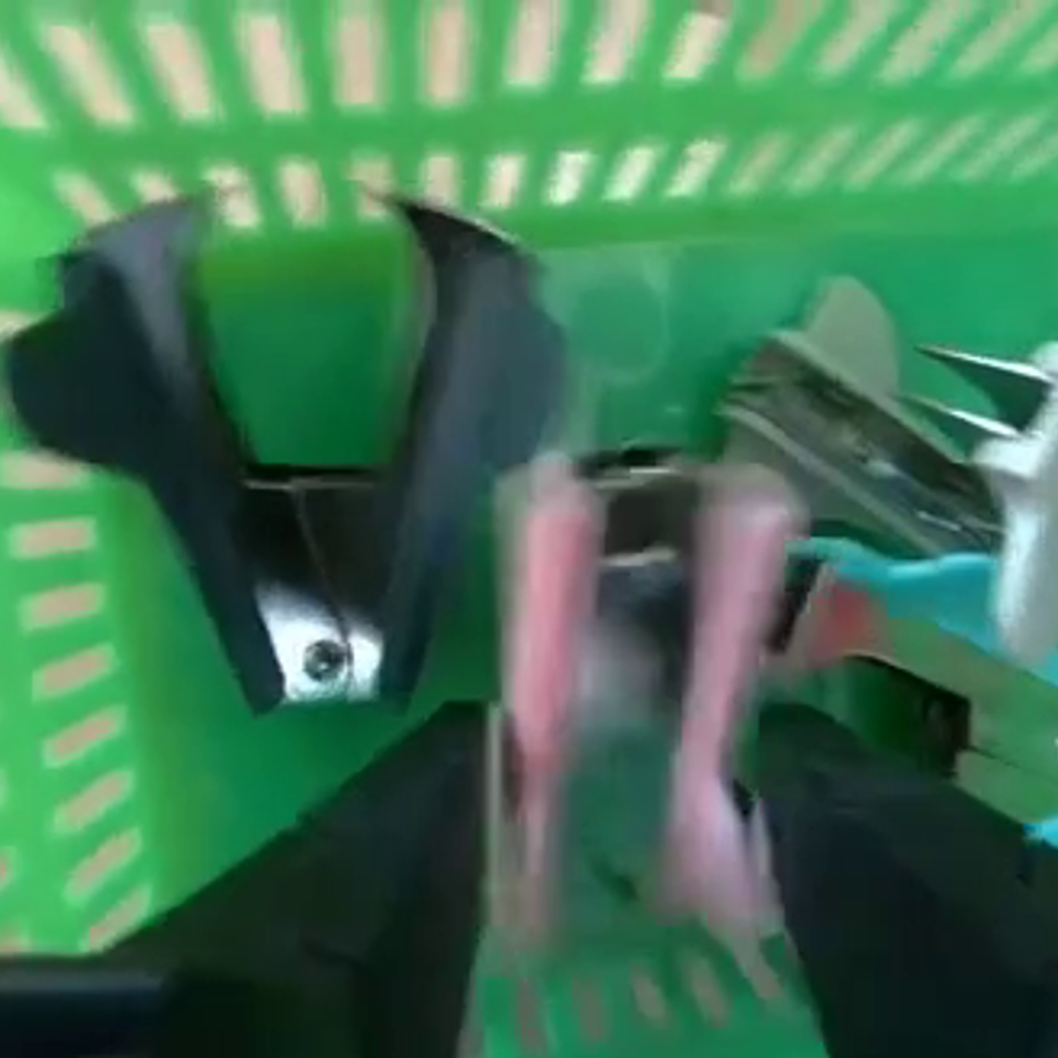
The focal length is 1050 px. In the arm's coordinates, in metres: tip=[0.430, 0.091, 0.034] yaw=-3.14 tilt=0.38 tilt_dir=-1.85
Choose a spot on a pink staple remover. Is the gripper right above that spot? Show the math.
Pink staple remover: at (622, 696)
Where the gripper would land: (632, 770)
Error right in the image: about -0.002 m
Error up in the image: about 0.008 m
Image right, in the arm's axes = (cos(yaw), sin(yaw)) = (cos(-3.14), sin(-3.14)) = (-1.000, -0.002)
Image up, in the arm's axes = (-sin(yaw), cos(yaw)) = (0.002, -1.000)
Move = error right * image right + error up * image up = -0.002 * (-1.000, -0.002) + 0.008 * (0.002, -1.000) = (0.002, -0.008) m
Target = tip + move = (0.430, 0.091) + (0.002, -0.008) = (0.432, 0.083) m
Length of the move = sqrt(0.002^2 + (-0.008)^2) = 0.008 m
Lined up (within 0.02 m)? 0.008 < 0.02, so yes
